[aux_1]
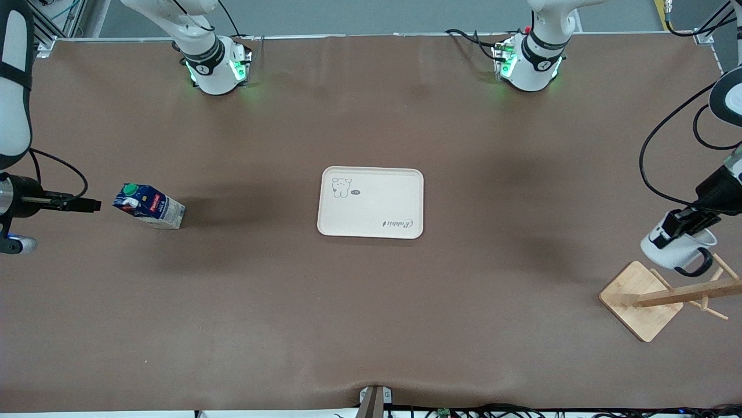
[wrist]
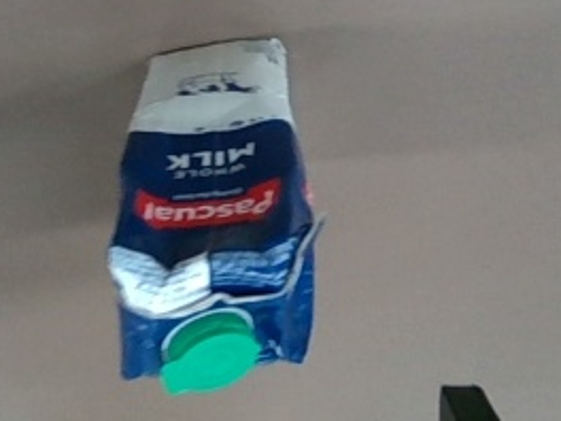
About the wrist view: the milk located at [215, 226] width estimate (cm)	7
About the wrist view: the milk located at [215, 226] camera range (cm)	29
